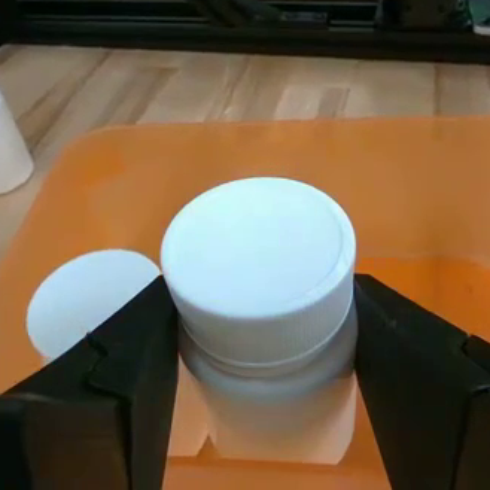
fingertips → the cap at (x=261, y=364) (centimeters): 1.5
